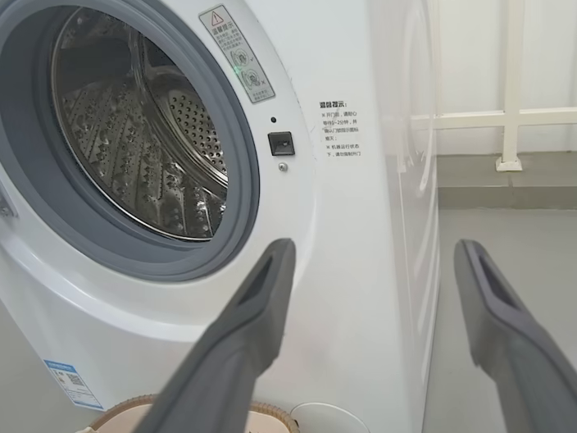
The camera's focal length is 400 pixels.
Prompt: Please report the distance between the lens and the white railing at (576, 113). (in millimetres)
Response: About 1017 mm.

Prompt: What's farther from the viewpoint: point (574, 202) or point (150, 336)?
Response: Point (574, 202).

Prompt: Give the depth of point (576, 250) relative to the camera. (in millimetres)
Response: About 849 mm.

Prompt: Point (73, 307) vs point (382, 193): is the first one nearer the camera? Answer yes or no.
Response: No.

